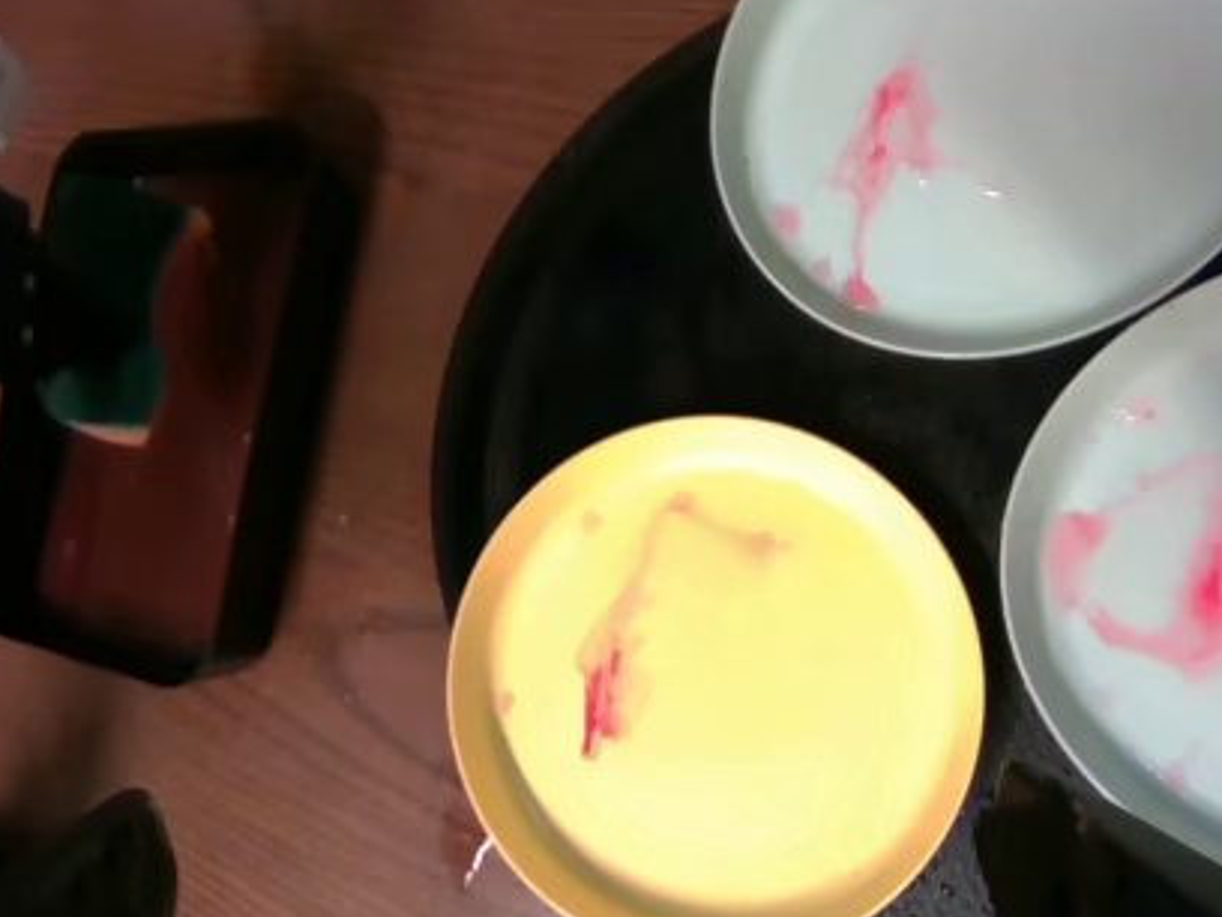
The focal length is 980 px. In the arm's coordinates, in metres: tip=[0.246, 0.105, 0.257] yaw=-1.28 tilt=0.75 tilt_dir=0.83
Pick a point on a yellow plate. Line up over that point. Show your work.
Yellow plate: pixel (717, 693)
Where the gripper would land: (891, 745)
Error right in the image: about -0.060 m
Error up in the image: about 0.017 m
Image right, in the arm's axes = (cos(yaw), sin(yaw)) = (cos(-1.28), sin(-1.28)) = (0.287, -0.958)
Image up, in the arm's axes = (-sin(yaw), cos(yaw)) = (0.958, 0.287)
Move = error right * image right + error up * image up = -0.060 * (0.287, -0.958) + 0.017 * (0.958, 0.287) = (-0.001, 0.062) m
Goal = tip + move = (0.246, 0.105) + (-0.001, 0.062) = (0.245, 0.167) m
Length of the move = sqrt((-0.001)^2 + 0.062^2) = 0.062 m
Lined up before moving (within 0.02 m)? 0.062 >= 0.02, so no
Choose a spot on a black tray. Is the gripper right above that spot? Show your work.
Black tray: pixel (630, 328)
Where the gripper would land: (891, 745)
Error right in the image: about -0.093 m
Error up in the image: about 0.163 m
Image right, in the arm's axes = (cos(yaw), sin(yaw)) = (cos(-1.28), sin(-1.28)) = (0.287, -0.958)
Image up, in the arm's axes = (-sin(yaw), cos(yaw)) = (0.958, 0.287)
Move = error right * image right + error up * image up = -0.093 * (0.287, -0.958) + 0.163 * (0.958, 0.287) = (0.129, 0.136) m
Goal = tip + move = (0.246, 0.105) + (0.129, 0.136) = (0.375, 0.241) m
Length of the move = sqrt(0.129^2 + 0.136^2) = 0.187 m
Lined up (within 0.02 m)? 0.187 >= 0.02, so no
